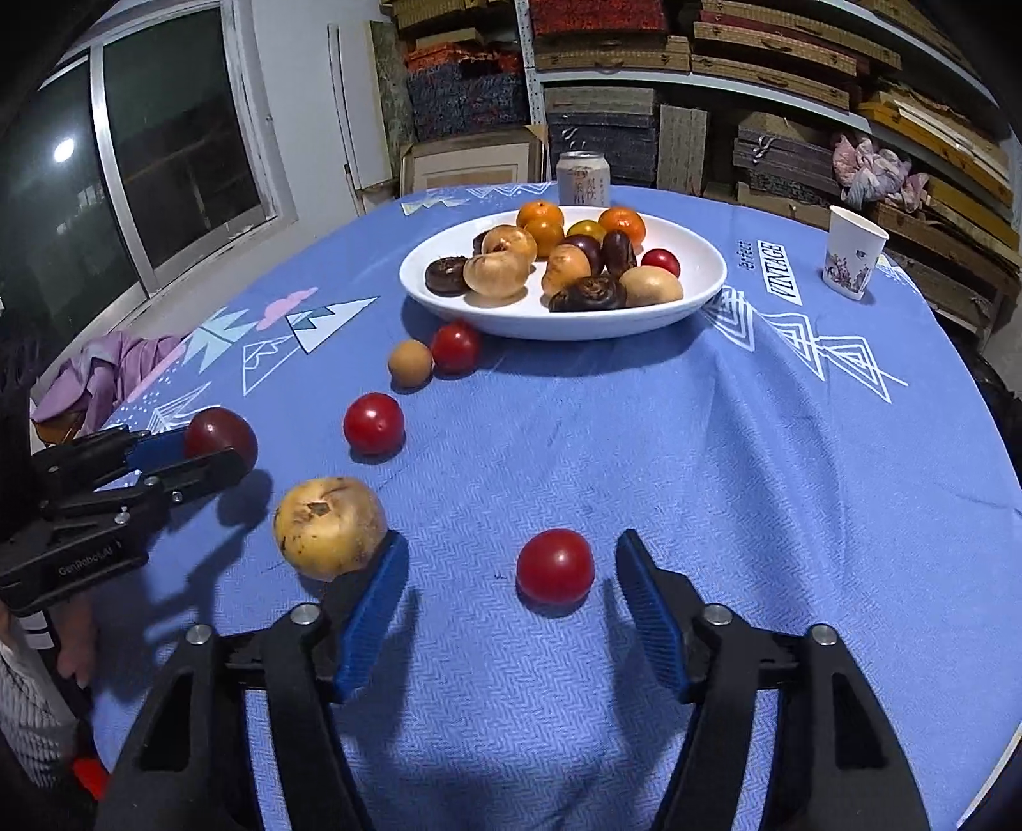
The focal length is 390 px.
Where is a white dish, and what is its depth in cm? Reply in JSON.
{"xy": [527, 318], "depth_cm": 20.4}
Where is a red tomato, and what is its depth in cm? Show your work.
Position in the image: (555, 560)
Edge pixels: (517, 566), (594, 566)
Apparent size = 594 - 517 = 77 px
Real size ~ 2.7 cm
Distance = focal length * real size / apparent size = 390 * 2.7 / 77 = 13.7 cm
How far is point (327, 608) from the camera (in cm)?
7.5
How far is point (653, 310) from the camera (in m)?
0.20
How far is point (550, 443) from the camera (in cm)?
19.2
